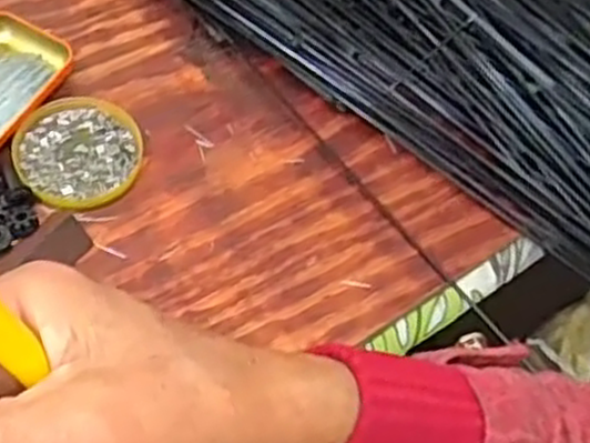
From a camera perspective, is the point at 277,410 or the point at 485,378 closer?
the point at 277,410

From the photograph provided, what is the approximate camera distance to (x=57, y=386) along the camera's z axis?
0.707ft

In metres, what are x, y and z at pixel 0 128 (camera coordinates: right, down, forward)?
(-0.199, -0.063, 0.544)

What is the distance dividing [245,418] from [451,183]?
375 millimetres

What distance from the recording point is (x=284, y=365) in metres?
0.258

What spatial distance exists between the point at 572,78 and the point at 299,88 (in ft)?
0.605

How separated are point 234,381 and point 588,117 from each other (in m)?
0.434

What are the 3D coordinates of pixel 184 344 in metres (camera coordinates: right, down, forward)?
(-0.031, 0.035, 0.234)

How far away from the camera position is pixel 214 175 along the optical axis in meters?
0.556

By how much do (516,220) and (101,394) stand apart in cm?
41.6

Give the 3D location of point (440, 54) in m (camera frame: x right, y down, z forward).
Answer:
(0.100, -0.116, 0.607)

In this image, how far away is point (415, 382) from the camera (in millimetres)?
276

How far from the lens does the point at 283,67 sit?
2.007ft

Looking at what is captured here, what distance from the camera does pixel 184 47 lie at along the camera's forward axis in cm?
61.7

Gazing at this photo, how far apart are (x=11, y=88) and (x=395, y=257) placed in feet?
0.946

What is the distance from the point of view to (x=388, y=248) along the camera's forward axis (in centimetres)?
54.8

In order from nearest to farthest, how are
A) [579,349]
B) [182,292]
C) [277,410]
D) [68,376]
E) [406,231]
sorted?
[68,376] < [277,410] < [182,292] < [406,231] < [579,349]

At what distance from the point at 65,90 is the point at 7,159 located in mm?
77

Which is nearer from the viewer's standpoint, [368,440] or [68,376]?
[68,376]

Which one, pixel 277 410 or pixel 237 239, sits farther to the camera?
pixel 237 239

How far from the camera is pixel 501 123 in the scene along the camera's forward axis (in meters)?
0.591

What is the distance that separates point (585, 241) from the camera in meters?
0.567

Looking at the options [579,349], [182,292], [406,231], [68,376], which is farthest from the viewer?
[579,349]
